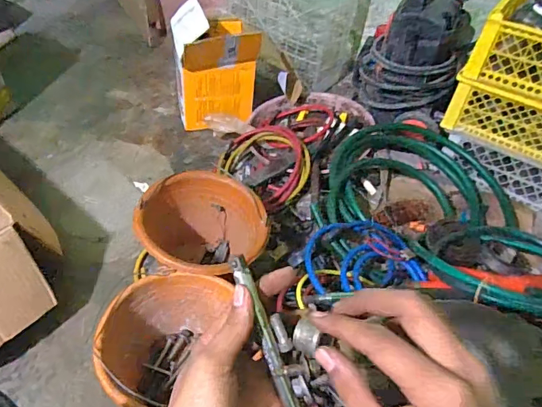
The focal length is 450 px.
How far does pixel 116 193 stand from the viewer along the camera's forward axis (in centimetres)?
107.1

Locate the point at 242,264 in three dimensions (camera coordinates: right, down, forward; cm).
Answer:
(-2.1, 4.3, 31.3)

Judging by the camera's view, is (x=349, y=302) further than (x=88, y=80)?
No

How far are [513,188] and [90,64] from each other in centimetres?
125.7

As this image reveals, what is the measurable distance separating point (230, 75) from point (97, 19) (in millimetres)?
965

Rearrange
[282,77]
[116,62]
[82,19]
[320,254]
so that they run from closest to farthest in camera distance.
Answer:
[320,254] < [282,77] < [116,62] < [82,19]

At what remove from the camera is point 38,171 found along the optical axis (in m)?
1.095

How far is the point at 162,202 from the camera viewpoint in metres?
0.912

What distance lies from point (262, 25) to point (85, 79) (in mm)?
572

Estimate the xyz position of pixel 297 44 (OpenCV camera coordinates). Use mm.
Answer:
(70, -471, 1372)

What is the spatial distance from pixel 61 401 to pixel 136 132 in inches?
28.70

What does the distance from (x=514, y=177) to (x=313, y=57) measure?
622mm

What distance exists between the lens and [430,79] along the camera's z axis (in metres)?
1.170

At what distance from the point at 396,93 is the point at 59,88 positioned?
96.7 cm

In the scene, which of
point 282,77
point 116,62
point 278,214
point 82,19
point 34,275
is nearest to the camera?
point 34,275

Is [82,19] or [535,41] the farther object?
[82,19]

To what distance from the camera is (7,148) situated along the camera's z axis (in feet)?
3.712

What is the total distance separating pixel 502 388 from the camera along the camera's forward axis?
2.454 feet

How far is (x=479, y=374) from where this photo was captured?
25.8 cm

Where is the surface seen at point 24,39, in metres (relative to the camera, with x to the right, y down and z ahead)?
(-0.887, -0.586, 1.538)

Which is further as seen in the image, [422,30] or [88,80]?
[88,80]

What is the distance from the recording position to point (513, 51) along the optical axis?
0.941 m

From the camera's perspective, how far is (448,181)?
1165 millimetres
